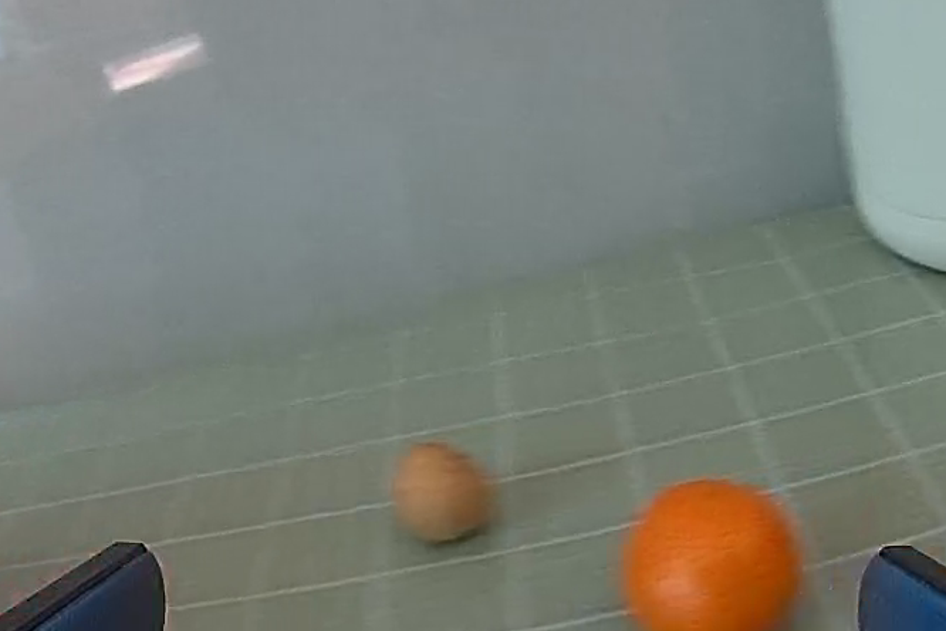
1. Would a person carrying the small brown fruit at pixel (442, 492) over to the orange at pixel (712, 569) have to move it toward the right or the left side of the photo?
right
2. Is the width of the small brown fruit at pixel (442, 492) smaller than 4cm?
yes
